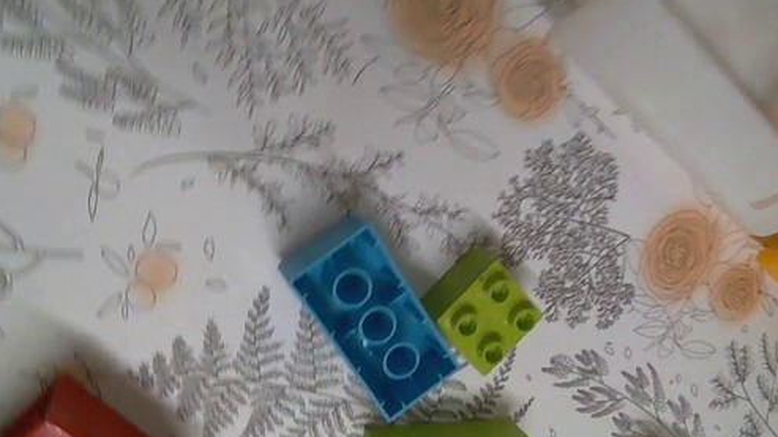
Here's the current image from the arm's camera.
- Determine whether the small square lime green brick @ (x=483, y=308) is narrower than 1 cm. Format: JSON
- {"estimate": false}
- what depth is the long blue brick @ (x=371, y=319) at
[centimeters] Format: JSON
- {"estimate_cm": 20.5}
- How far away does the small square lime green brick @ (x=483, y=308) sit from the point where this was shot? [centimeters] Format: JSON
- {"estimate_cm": 21.5}
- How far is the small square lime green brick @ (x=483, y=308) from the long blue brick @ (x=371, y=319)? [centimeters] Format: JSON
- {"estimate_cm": 4.1}
